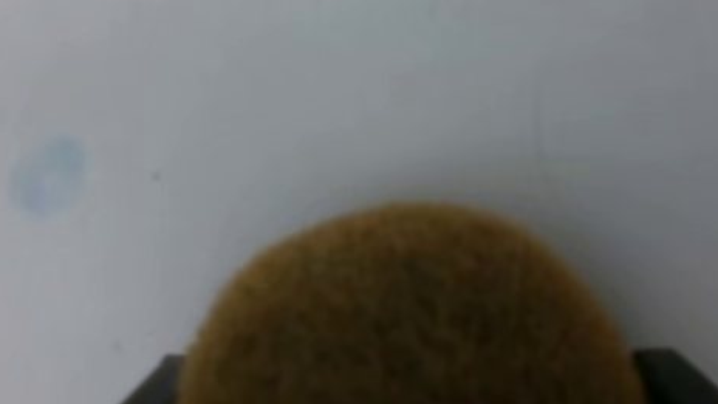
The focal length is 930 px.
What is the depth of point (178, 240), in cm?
12.7
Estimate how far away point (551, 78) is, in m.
0.117
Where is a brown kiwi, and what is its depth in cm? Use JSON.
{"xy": [407, 369], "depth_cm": 9.3}
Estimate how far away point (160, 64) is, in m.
0.118
